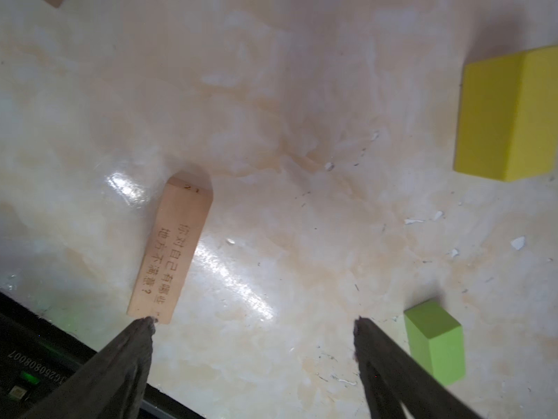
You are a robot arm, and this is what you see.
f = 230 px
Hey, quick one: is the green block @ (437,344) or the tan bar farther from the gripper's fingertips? The green block.
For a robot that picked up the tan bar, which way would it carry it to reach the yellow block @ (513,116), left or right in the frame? Right.
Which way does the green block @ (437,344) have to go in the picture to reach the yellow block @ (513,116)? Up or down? Up.
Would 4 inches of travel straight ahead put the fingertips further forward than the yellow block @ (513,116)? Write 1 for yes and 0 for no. 1
